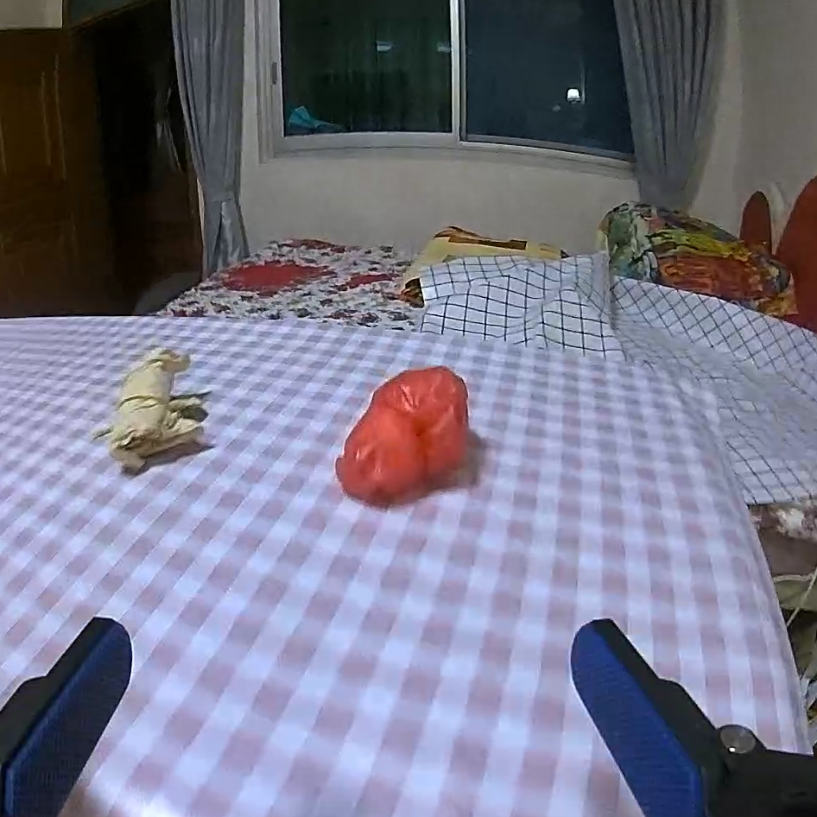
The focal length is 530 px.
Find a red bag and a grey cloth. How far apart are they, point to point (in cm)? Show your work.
Red bag: at (408, 441), depth: about 30.4 cm
Grey cloth: at (212, 60), depth: about 169.2 cm
Offset in the image plane: about 181.3 cm
Depth offset = 169.2 - 30.4 = 138.8 cm
Distance = sqrt(offset in the image plane^2 + depth offset^2) = sqrt(181.3^2 + 138.8^2) = 228.3 cm
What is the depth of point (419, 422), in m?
0.310
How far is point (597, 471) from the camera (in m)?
0.328
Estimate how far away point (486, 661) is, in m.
0.214
